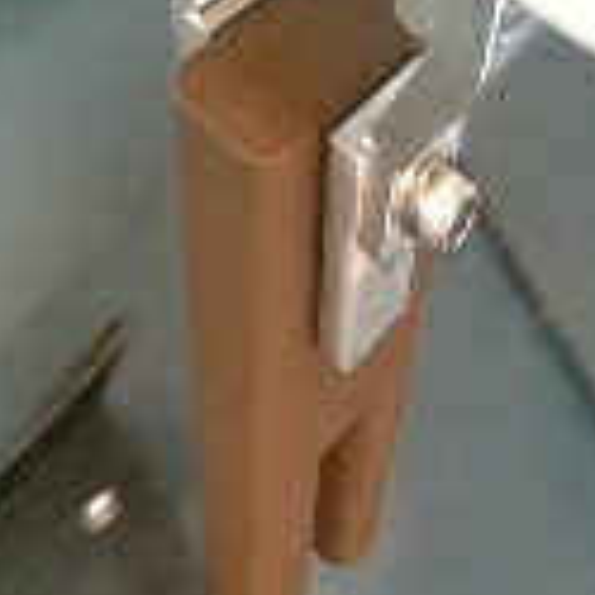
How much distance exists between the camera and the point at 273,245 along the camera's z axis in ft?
0.435

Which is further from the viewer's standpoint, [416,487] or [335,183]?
[416,487]

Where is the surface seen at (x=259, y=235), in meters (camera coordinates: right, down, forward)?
(-0.007, -0.008, 0.130)

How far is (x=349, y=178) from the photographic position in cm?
12.5

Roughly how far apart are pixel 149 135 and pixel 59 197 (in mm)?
48

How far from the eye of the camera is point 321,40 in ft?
0.450

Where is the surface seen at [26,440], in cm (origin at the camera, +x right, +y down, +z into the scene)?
(-8.6, 3.4, 23.0)

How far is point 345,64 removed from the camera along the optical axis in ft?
0.438

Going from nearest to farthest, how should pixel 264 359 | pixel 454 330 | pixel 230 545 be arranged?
pixel 264 359
pixel 230 545
pixel 454 330

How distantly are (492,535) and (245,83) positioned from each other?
0.272m

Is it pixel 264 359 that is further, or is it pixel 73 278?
pixel 73 278

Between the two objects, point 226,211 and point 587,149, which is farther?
point 587,149

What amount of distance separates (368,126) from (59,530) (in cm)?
20.1

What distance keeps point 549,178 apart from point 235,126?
11.55 inches

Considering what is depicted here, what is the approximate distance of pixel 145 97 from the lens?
0.346 meters

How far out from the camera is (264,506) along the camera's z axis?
177 mm

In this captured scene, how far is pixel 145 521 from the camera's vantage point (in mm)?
288

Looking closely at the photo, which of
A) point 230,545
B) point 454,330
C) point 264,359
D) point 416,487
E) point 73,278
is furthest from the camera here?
point 454,330

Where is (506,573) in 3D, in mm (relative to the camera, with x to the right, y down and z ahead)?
(101, 100, 353)

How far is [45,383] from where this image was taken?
0.966 feet

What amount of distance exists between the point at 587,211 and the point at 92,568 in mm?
271

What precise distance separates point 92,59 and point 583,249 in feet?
0.816

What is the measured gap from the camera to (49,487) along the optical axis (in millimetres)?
277
